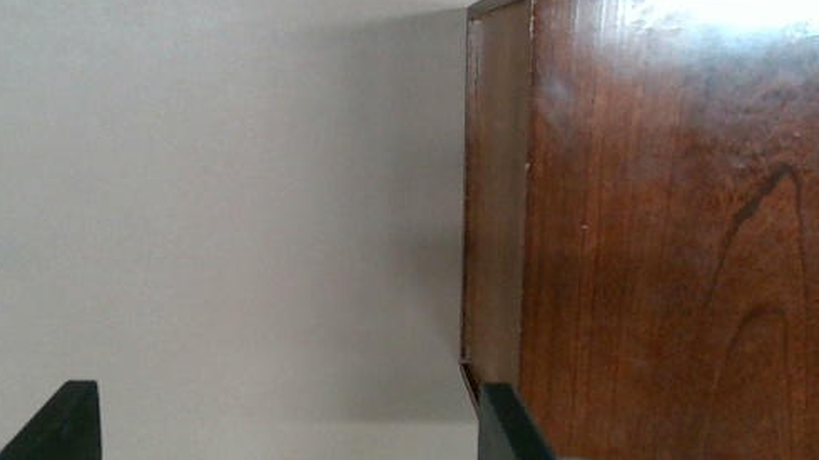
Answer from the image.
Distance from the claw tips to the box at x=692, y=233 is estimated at 332 mm.
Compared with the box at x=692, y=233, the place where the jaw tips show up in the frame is lower.
